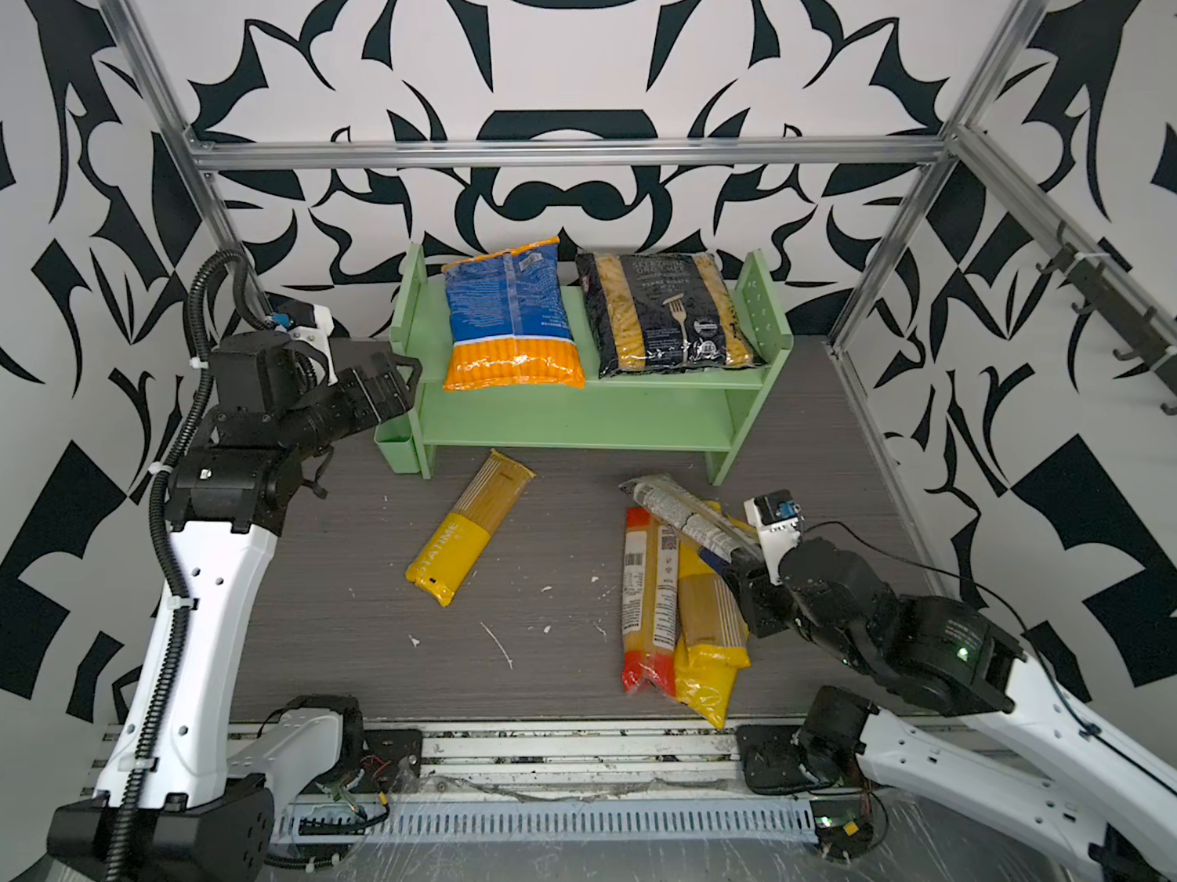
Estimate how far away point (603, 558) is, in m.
0.93
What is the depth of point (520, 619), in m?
0.87
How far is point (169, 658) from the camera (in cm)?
38.9
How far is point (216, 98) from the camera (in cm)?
89.5
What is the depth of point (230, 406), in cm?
48.6
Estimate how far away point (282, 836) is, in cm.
70.5
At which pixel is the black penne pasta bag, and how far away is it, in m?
(668, 312), 0.801 m
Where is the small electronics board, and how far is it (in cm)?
(843, 829), 71.0 cm
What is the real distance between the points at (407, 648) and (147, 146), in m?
0.84
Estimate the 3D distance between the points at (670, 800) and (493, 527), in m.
0.43
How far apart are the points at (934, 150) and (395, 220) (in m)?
0.90
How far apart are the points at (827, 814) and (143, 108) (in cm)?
133.6
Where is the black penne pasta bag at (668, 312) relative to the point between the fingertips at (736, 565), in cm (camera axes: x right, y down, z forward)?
-6.4, -31.9, 8.2
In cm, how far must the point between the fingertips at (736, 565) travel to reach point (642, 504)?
16.5
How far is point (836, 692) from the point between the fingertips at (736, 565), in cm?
17.5
